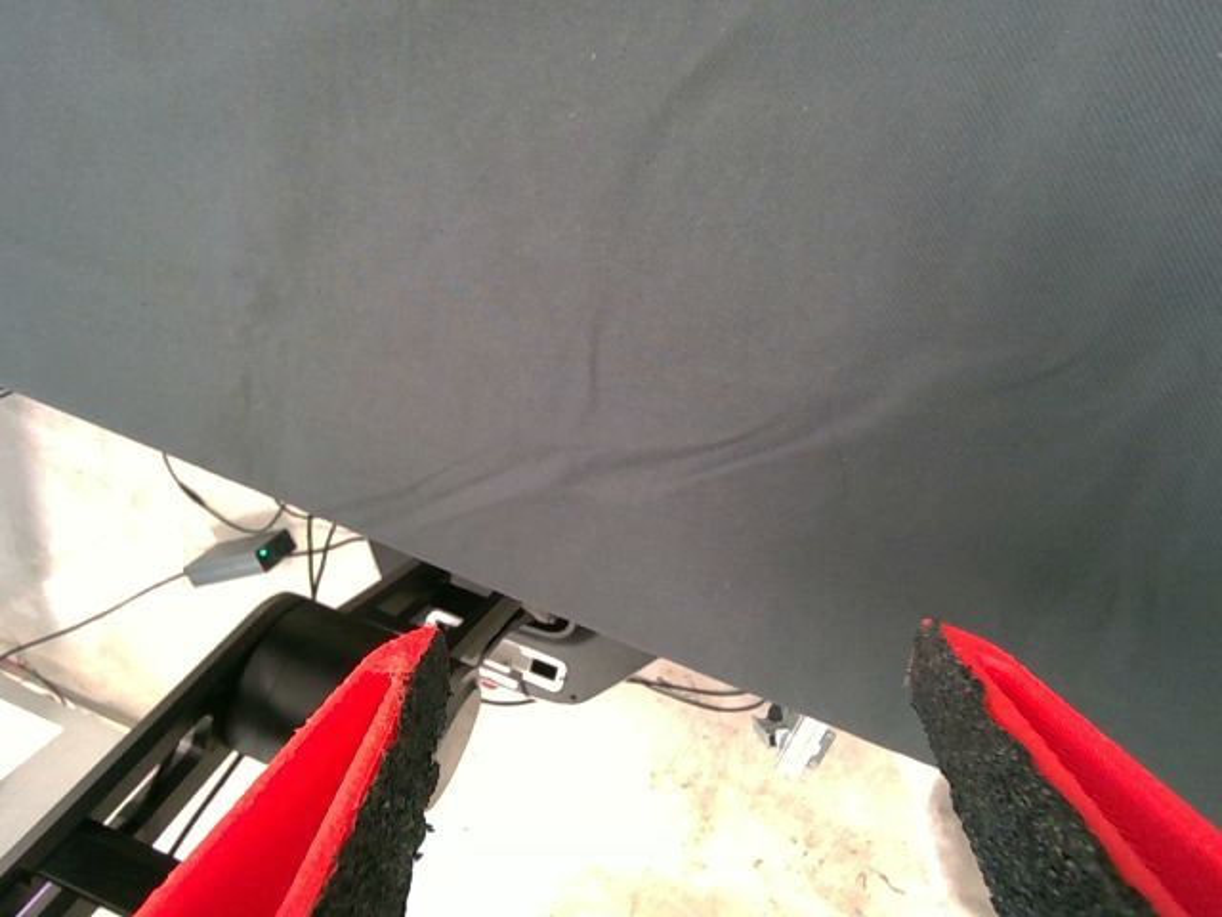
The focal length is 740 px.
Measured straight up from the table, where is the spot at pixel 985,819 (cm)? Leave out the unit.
13.3
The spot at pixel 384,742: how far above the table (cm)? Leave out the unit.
15.0
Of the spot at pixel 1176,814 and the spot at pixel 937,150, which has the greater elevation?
spot at pixel 1176,814
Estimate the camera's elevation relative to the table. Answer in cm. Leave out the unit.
19.9
